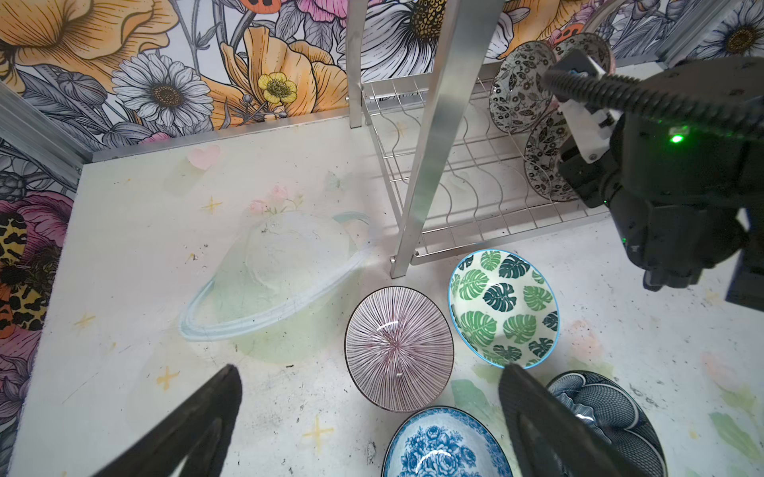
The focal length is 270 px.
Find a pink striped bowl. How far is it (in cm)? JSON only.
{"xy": [396, 346], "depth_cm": 31.9}
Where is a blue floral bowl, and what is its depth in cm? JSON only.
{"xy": [442, 445], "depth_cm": 28.0}
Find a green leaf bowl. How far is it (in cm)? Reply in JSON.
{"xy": [503, 307], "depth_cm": 34.2}
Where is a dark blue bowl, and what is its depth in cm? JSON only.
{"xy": [599, 408], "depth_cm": 27.4}
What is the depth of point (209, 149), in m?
0.453
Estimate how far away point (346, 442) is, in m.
0.290
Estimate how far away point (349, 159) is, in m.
0.449
